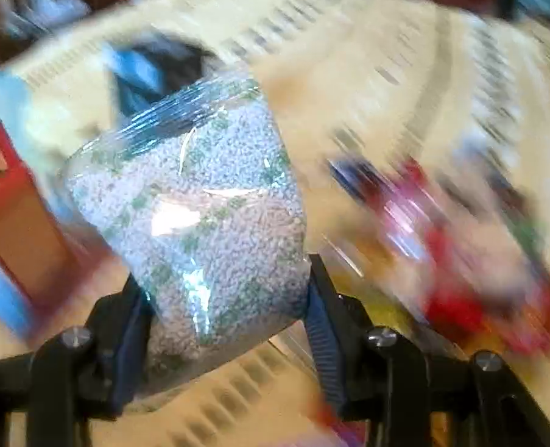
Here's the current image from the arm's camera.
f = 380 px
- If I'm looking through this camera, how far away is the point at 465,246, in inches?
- 12.0 in
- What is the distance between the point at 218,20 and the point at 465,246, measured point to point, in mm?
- 808 mm
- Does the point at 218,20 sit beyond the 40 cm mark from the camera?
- Yes
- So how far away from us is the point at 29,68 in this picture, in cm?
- 68.4 cm
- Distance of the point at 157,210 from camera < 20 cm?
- Yes
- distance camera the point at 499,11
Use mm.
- 1166 mm
